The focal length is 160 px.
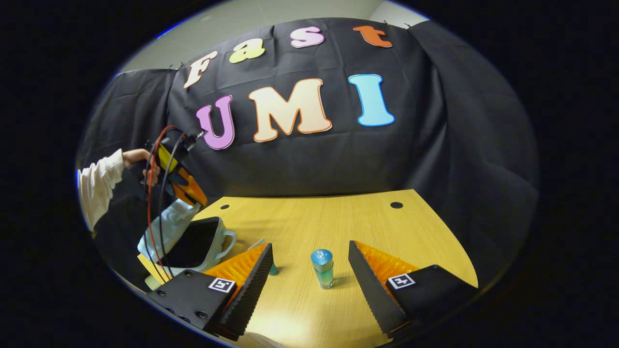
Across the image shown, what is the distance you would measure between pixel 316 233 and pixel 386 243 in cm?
23.1

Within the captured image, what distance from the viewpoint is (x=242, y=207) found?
28.16 inches

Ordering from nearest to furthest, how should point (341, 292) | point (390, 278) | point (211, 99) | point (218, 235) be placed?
point (390, 278), point (341, 292), point (218, 235), point (211, 99)

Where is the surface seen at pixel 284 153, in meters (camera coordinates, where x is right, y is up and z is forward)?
(-0.109, 0.135, 0.694)

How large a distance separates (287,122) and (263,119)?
117 millimetres

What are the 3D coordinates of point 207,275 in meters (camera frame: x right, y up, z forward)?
(-0.067, -0.072, 0.066)

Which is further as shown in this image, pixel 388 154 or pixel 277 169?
pixel 277 169

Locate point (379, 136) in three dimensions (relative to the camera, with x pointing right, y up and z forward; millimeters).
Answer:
(316, 218, 610)

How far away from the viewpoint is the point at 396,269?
3.22 inches

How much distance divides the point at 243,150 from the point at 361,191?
62.1 cm

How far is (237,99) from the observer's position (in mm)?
629

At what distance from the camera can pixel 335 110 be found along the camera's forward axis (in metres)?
0.61

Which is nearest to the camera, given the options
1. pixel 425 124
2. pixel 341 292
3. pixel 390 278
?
pixel 390 278

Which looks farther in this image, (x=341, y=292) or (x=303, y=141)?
(x=303, y=141)

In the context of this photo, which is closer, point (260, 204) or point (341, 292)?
point (341, 292)

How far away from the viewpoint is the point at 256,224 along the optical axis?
565 mm

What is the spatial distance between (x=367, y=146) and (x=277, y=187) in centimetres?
48.3

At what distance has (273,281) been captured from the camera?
0.991 feet

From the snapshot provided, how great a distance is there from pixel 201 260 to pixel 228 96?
2.711ft

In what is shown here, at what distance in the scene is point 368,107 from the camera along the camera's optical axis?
0.58 metres

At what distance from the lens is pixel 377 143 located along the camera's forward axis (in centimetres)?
62.3

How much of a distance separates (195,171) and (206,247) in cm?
64.1

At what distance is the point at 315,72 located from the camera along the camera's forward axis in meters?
0.56
